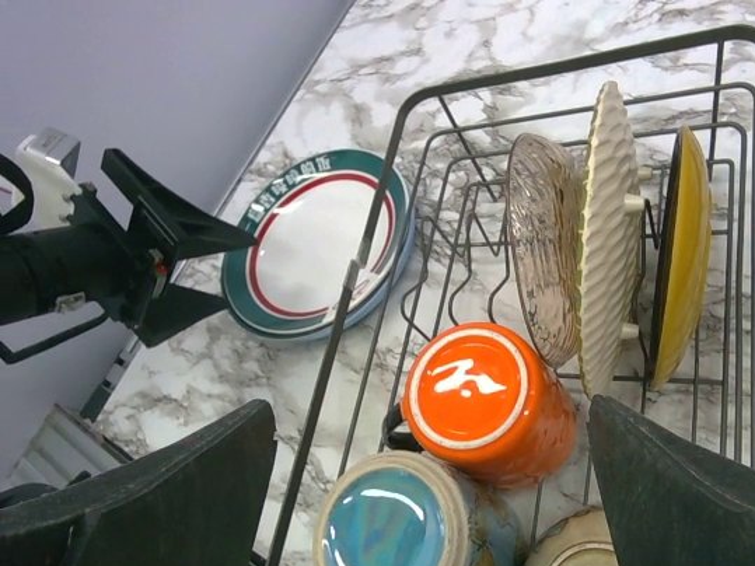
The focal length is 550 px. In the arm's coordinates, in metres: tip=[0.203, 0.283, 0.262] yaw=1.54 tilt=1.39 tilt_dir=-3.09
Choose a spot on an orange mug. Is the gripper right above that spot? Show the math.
Orange mug: pixel (483, 405)
Going straight down, the gripper lands at: (576, 519)
Offset right in the picture: about -0.035 m
Offset up in the picture: about 0.056 m
Picture right, in the arm's axes = (cos(yaw), sin(yaw)) = (cos(1.54), sin(1.54)) = (0.031, 1.000)
Picture up, in the arm's axes = (-sin(yaw), cos(yaw)) = (-1.000, 0.031)
Move = offset right * picture right + offset up * picture up = -0.035 * (0.031, 1.000) + 0.056 * (-1.000, 0.031) = (-0.057, -0.033) m
Goal = tip + move = (0.203, 0.283) + (-0.057, -0.033) = (0.146, 0.250) m
Distance to move = sqrt((-0.057)^2 + (-0.033)^2) = 0.066 m
Lined up (within 0.02 m)? 0.066 >= 0.02, so no
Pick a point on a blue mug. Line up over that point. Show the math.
Blue mug: pixel (418, 547)
Going straight down, the gripper lands at: (576, 519)
Offset right in the picture: about -0.061 m
Offset up in the picture: about -0.017 m
Picture right, in the arm's axes = (cos(yaw), sin(yaw)) = (cos(1.54), sin(1.54)) = (0.031, 1.000)
Picture up, in the arm's axes = (-sin(yaw), cos(yaw)) = (-1.000, 0.031)
Move = offset right * picture right + offset up * picture up = -0.061 * (0.031, 1.000) + (-0.017) * (-1.000, 0.031) = (0.015, -0.062) m
Goal = tip + move = (0.203, 0.283) + (0.015, -0.062) = (0.218, 0.221) m
Distance to move = sqrt(0.015^2 + (-0.062)^2) = 0.064 m
Lined up to begin with (within 0.02 m)? 0.064 >= 0.02, so no
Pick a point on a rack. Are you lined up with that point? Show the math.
Rack: pixel (723, 399)
Going straight down, the gripper lands at: (576, 519)
Offset right in the picture: about 0.088 m
Offset up in the picture: about 0.076 m
Picture right, in the arm's axes = (cos(yaw), sin(yaw)) = (cos(1.54), sin(1.54)) = (0.031, 1.000)
Picture up, in the arm's axes = (-sin(yaw), cos(yaw)) = (-1.000, 0.031)
Move = offset right * picture right + offset up * picture up = 0.088 * (0.031, 1.000) + 0.076 * (-1.000, 0.031) = (-0.073, 0.090) m
Goal = tip + move = (0.203, 0.283) + (-0.073, 0.090) = (0.130, 0.373) m
Distance to move = sqrt((-0.073)^2 + 0.090^2) = 0.116 m
Lined up (within 0.02 m)? 0.116 >= 0.02, so no
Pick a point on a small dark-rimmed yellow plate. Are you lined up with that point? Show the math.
Small dark-rimmed yellow plate: pixel (687, 234)
Going straight down, the gripper lands at: (576, 519)
Offset right in the picture: about 0.081 m
Offset up in the picture: about 0.108 m
Picture right, in the arm's axes = (cos(yaw), sin(yaw)) = (cos(1.54), sin(1.54)) = (0.031, 1.000)
Picture up, in the arm's axes = (-sin(yaw), cos(yaw)) = (-1.000, 0.031)
Move = offset right * picture right + offset up * picture up = 0.081 * (0.031, 1.000) + 0.108 * (-1.000, 0.031) = (-0.105, 0.084) m
Goal = tip + move = (0.203, 0.283) + (-0.105, 0.084) = (0.098, 0.367) m
Distance to move = sqrt((-0.105)^2 + 0.084^2) = 0.134 m
Lined up (within 0.02 m)? 0.134 >= 0.02, so no
